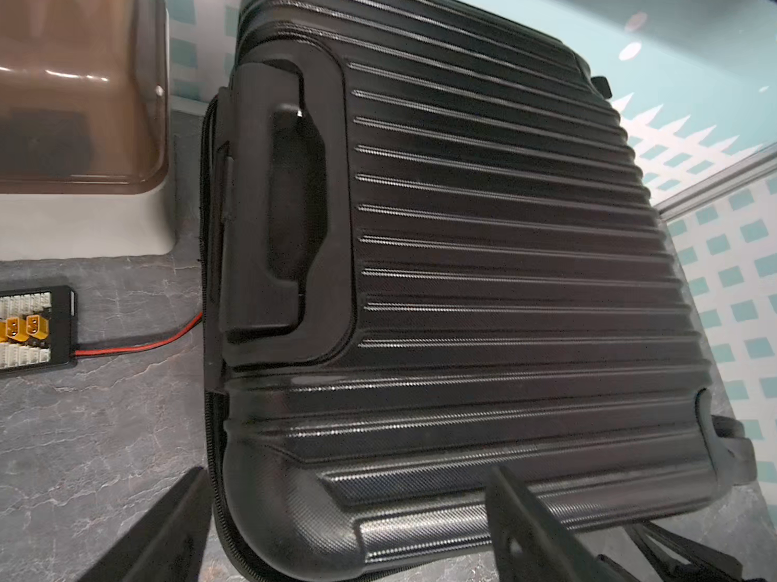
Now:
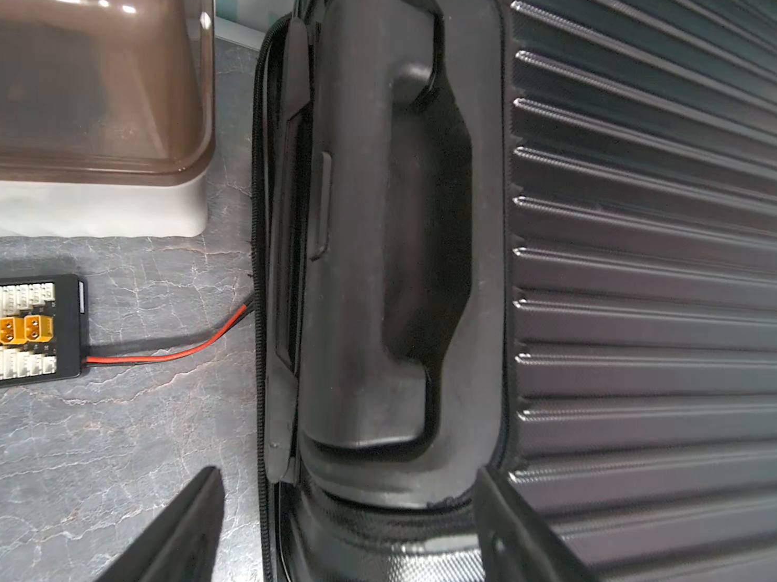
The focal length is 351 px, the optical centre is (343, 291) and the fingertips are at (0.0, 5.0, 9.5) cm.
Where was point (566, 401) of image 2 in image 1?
[398, 298]
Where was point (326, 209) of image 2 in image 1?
[230, 189]
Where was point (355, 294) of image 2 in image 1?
[249, 237]
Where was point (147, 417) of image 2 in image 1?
[124, 401]
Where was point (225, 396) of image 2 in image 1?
[191, 382]
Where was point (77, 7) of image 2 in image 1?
[74, 80]
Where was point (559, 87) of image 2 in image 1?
[386, 110]
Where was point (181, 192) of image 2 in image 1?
[146, 204]
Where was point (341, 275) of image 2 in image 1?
[240, 228]
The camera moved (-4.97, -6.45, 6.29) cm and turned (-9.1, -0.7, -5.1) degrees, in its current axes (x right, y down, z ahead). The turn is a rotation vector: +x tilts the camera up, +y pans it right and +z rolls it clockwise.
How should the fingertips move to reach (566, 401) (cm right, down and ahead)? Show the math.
Same point in image 1: (398, 298)
Lens distortion: small
With the camera's turn undone = (398, 298) rotated by (9.1, 0.7, 5.1) degrees = (405, 247)
Shift in x = 405 - 566 = -161 px
Pixels from centre = 405 - 343 = 62 px
Depth = (focal length × move right - pixels from centre × move ahead) / shift = (351 × (-4.97) - 62 × 6.29) / (-161) = (-1744.47 - 389.98) / (-161) = -2134.45 / (-161) = 13.3 cm
Right of the camera ≈ 8.5 cm
Down from the camera ≈ 3.9 cm
From the fingertips = (right, down, depth) - fingertips = (8.5, 3.9, 13.3) - (0.0, 5.0, 9.5) = (8.5, -1.1, 3.8) cm
Between the fingers? no
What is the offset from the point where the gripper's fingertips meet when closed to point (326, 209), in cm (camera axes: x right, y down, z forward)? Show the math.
Same point in image 1: (230, 189)
Lens distortion: small
With the camera's turn undone = (230, 189) rotated by (9.1, 0.7, 5.1) degrees = (240, 115)
Shift in y = 115 - 209 = -94 px
Pixels from centre = 115 - 291 = -176 px
Depth = (focal length × move down - pixels from centre × move ahead) / shift = (351 × (-6.45) - (-176) × 6.29) / (-94) = (-2263.95 - (-1107.04)) / (-94) = -1156.91 / (-94) = 12.3 cm
Right of the camera ≈ -0.6 cm
Down from the camera ≈ -2.7 cm
From the fingertips = (right, down, depth) - fingertips = (-0.6, -2.7, 12.3) - (0.0, 5.0, 9.5) = (-0.6, -7.7, 2.8) cm
Between the fingers? no
